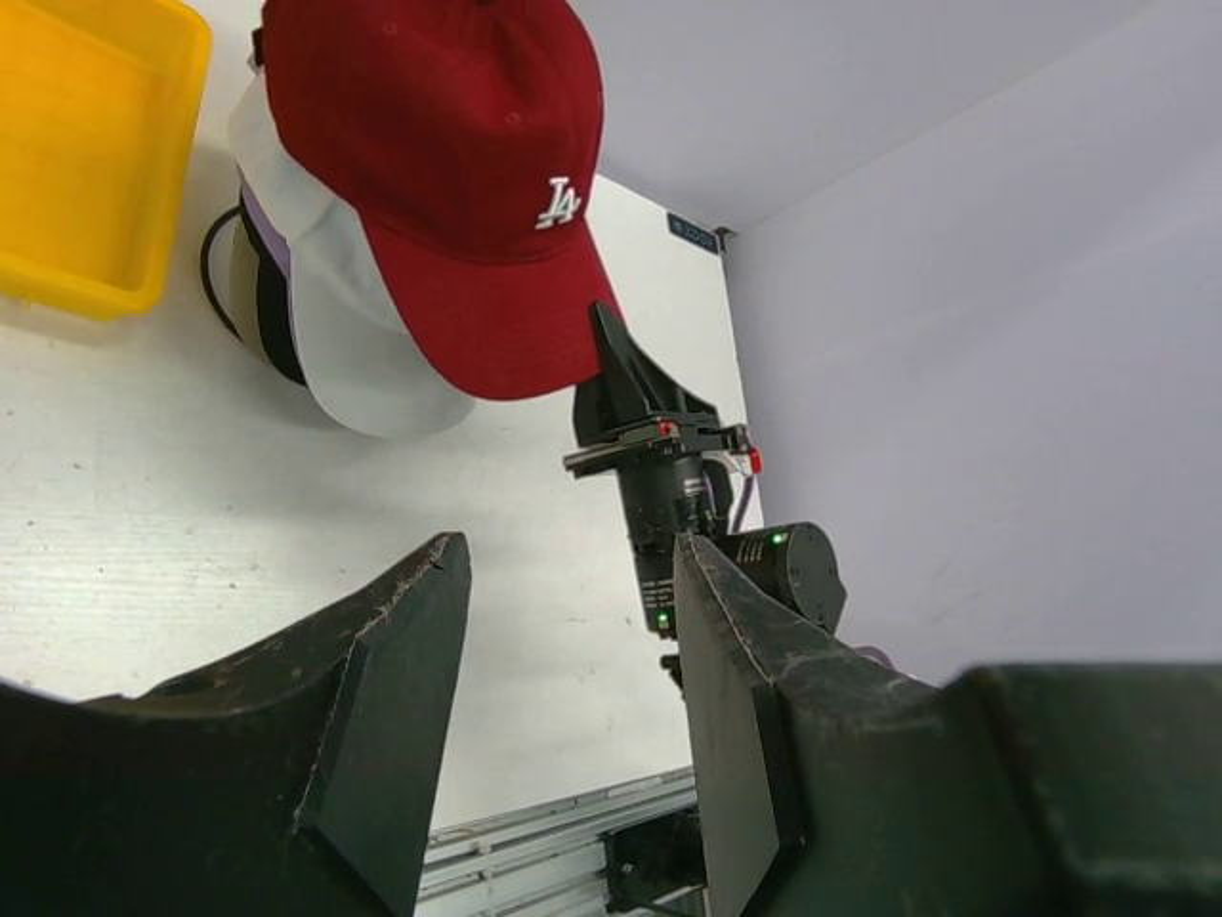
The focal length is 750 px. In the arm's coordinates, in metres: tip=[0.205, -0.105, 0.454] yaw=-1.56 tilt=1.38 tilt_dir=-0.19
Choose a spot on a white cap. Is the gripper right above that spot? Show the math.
White cap: at (367, 373)
Where the gripper would land: (68, 704)
Gap right in the picture ≈ 0.097 m
Gap up in the picture ≈ 0.211 m
Picture right, in the arm's axes = (cos(yaw), sin(yaw)) = (cos(-1.56), sin(-1.56)) = (0.011, -1.000)
Picture up, in the arm's axes = (-sin(yaw), cos(yaw)) = (1.000, 0.011)
Move = gap right · picture right + gap up · picture up = 0.097 · (0.011, -1.000) + 0.211 · (1.000, 0.011) = (0.212, -0.095) m
Target = tip + move = (0.205, -0.105) + (0.212, -0.095) = (0.417, -0.200) m
Distance to move = √(0.212² + (-0.095)²) = 0.232 m
Lined up (within 0.02 m)? 0.232 ≥ 0.02, so no
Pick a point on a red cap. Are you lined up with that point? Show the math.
Red cap: at (447, 115)
Where the gripper would land: (68, 704)
Gap right in the picture ≈ 0.032 m
Gap up in the picture ≈ 0.245 m
Picture right, in the arm's axes = (cos(yaw), sin(yaw)) = (cos(-1.56), sin(-1.56)) = (0.011, -1.000)
Picture up, in the arm's axes = (-sin(yaw), cos(yaw)) = (1.000, 0.011)
Move = gap right · picture right + gap up · picture up = 0.032 · (0.011, -1.000) + 0.245 · (1.000, 0.011) = (0.245, -0.029) m
Target = tip + move = (0.205, -0.105) + (0.245, -0.029) = (0.450, -0.134) m
Distance to move = √(0.245² + (-0.029)²) = 0.247 m
Lined up (within 0.02 m)? 0.247 ≥ 0.02, so no
